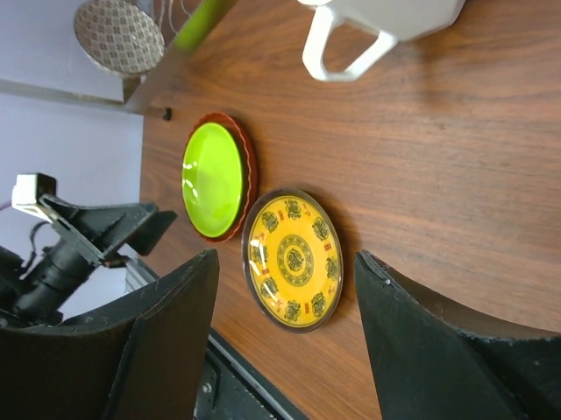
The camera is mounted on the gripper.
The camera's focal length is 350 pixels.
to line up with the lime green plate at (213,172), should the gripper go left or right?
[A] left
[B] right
A
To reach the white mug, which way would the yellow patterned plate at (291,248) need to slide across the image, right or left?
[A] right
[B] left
A
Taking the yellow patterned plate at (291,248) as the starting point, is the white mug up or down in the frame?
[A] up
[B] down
A
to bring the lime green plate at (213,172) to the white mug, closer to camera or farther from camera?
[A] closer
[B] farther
A
